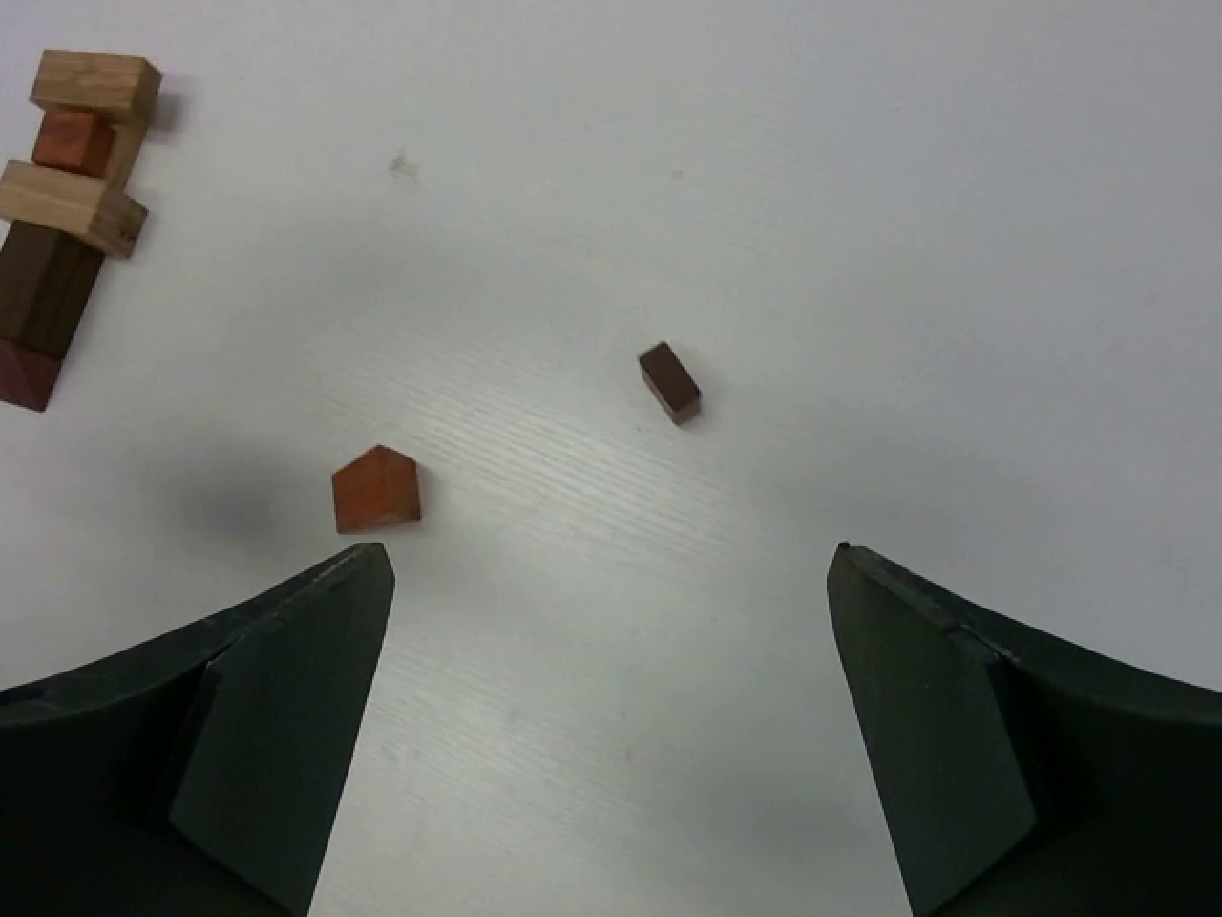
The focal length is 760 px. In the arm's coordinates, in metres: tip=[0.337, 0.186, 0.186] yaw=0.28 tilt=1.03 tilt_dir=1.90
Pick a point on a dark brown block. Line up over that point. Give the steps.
Dark brown block: pixel (669, 381)
Where the gripper would land: (654, 577)
Offset right in the image ≈ 0.010 m
Offset up in the image ≈ 0.080 m
Image right, in the arm's axes = (cos(yaw), sin(yaw)) = (cos(0.28), sin(0.28)) = (0.961, 0.276)
Image up, in the arm's axes = (-sin(yaw), cos(yaw)) = (-0.276, 0.961)
Move = offset right × image right + offset up × image up = 0.010 × (0.961, 0.276) + 0.080 × (-0.276, 0.961) = (-0.012, 0.080) m
Goal = tip + move = (0.337, 0.186) + (-0.012, 0.080) = (0.325, 0.266) m
Distance to move = √((-0.012)² + 0.080²) = 0.081 m
Lined up already (within 0.02 m)? 0.081 ≥ 0.02, so no
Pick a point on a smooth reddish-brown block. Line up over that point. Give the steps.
Smooth reddish-brown block: pixel (375, 488)
Where the gripper would land: (654, 577)
Offset right in the image ≈ -0.122 m
Offset up in the image ≈ 0.040 m
Image right, in the arm's axes = (cos(yaw), sin(yaw)) = (cos(0.28), sin(0.28)) = (0.961, 0.276)
Image up, in the arm's axes = (-sin(yaw), cos(yaw)) = (-0.276, 0.961)
Move = offset right × image right + offset up × image up = -0.122 × (0.961, 0.276) + 0.040 × (-0.276, 0.961) = (-0.128, 0.005) m
Goal = tip + move = (0.337, 0.186) + (-0.128, 0.005) = (0.209, 0.191) m
Distance to move = √((-0.128)² + 0.005²) = 0.128 m
Lined up already (within 0.02 m)? 0.128 ≥ 0.02, so no
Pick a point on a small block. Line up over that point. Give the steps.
Small block: pixel (117, 86)
Where the gripper would land: (654, 577)
Offset right in the image ≈ -0.264 m
Offset up in the image ≈ 0.246 m
Image right, in the arm's axes = (cos(yaw), sin(yaw)) = (cos(0.28), sin(0.28)) = (0.961, 0.276)
Image up, in the arm's axes = (-sin(yaw), cos(yaw)) = (-0.276, 0.961)
Move = offset right × image right + offset up × image up = -0.264 × (0.961, 0.276) + 0.246 × (-0.276, 0.961) = (-0.322, 0.164) m
Goal = tip + move = (0.337, 0.186) + (-0.322, 0.164) = (0.015, 0.350) m
Distance to move = √((-0.322)² + 0.164²) = 0.361 m
Lined up already (within 0.02 m)? 0.361 ≥ 0.02, so no
